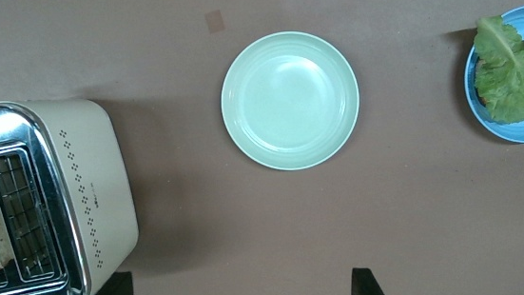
The lateral correction needed for the toaster located at [47, 157] is to the left.
The axial distance from the jaws to the toaster located at [47, 157] is 22.0 cm.
